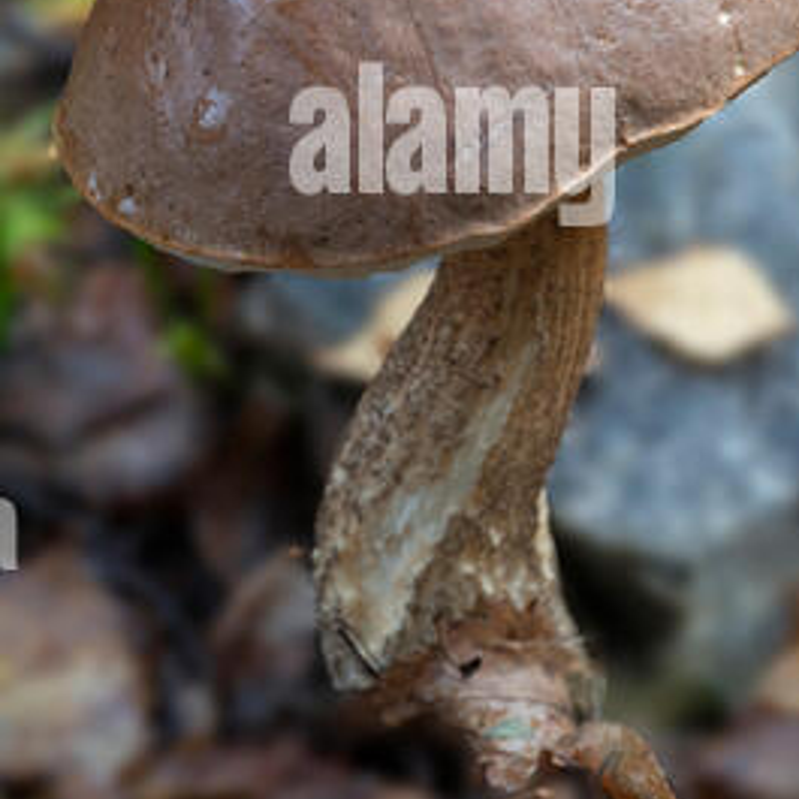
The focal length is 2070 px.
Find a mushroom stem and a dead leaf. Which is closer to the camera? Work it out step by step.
Mushroom stem: pixel (462, 459), depth ≈ 25.1 cm
Dead leaf: pixel (701, 303), depth ≈ 32.5 cm
Depths: 25.1 < 32.5
Closer to the camera: mushroom stem
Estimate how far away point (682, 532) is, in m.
0.299
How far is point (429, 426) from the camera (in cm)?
25.1
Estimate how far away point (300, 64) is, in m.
0.211
